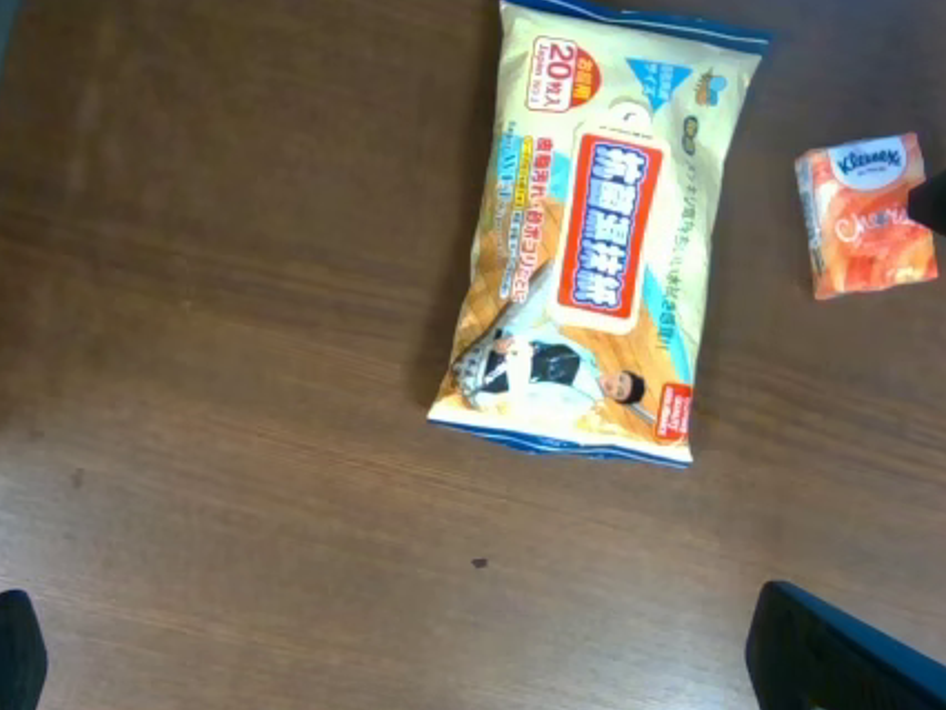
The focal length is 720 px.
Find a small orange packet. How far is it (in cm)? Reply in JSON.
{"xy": [871, 247], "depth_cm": 35.8}
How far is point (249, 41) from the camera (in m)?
0.38
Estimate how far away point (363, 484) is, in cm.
38.1
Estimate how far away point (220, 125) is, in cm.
37.6
